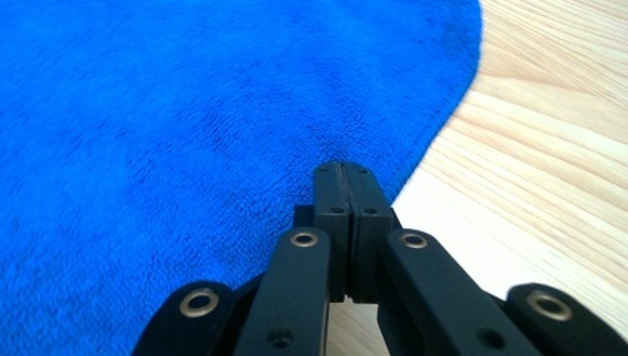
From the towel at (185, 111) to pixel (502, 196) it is 12.6 centimetres.
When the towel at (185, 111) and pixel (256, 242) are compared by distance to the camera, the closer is pixel (256, 242).
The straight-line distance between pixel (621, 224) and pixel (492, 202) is 4.6 centimetres.
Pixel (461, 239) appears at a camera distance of 11.0 centimetres.
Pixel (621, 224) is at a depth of 11.5 centimetres.
